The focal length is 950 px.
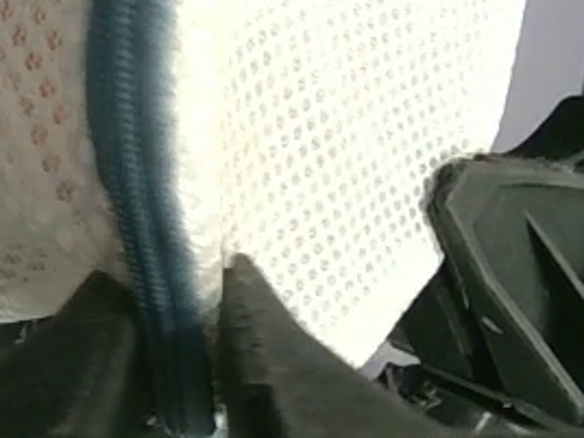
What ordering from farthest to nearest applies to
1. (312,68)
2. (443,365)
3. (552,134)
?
(552,134)
(443,365)
(312,68)

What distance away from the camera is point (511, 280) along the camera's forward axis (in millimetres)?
233

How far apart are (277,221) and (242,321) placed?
0.191 feet

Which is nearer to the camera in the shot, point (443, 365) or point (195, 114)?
point (195, 114)

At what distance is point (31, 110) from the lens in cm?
12.1

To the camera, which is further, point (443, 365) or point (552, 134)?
point (552, 134)

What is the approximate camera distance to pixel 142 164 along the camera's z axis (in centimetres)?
10.6

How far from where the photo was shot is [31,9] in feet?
0.378

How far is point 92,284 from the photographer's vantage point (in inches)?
4.85

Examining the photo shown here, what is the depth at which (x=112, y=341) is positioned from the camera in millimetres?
104

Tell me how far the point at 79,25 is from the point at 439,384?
199mm

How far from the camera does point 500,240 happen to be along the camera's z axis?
22.6 cm

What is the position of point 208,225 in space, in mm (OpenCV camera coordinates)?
(-10, 1, 114)

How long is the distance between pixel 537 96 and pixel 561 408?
0.486m

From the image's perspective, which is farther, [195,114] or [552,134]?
[552,134]

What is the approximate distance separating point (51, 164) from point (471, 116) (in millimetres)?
122

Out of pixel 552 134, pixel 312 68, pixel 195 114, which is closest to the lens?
pixel 195 114

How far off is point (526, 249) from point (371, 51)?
0.075m

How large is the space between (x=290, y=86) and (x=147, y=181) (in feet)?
0.215

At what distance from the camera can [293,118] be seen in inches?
6.64

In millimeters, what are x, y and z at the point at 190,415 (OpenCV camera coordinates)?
(-13, 25, 122)

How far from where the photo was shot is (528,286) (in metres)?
0.240

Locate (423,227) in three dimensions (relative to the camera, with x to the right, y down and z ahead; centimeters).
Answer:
(2.8, 0.2, 21.1)
